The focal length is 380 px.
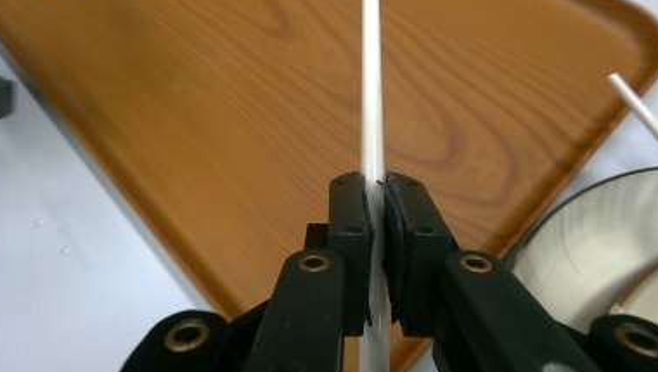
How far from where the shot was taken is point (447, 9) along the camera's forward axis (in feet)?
0.733

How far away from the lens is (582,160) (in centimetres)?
16.5

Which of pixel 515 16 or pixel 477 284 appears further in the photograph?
pixel 515 16

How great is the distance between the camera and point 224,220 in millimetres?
177

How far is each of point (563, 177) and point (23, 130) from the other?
28.0 cm

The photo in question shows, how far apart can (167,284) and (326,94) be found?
0.122 m

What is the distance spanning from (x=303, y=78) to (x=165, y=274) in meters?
0.122

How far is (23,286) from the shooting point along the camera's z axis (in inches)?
6.80

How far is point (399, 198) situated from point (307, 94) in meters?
0.130

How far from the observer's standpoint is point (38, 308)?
6.61 inches

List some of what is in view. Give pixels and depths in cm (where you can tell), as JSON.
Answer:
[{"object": "bowl", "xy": [598, 243], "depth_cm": 13.7}, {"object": "thin white stick", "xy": [371, 87]}]

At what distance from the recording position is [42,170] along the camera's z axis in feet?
0.647

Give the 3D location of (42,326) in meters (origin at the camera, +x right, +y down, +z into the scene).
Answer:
(-0.124, 0.061, 0.165)

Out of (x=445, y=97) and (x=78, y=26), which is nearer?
(x=445, y=97)

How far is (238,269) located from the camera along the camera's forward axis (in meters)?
0.167

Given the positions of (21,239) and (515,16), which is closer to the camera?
(21,239)

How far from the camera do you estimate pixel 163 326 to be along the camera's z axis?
6.0cm

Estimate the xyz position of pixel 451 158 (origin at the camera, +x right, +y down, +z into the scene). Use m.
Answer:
(0.060, -0.014, 0.182)
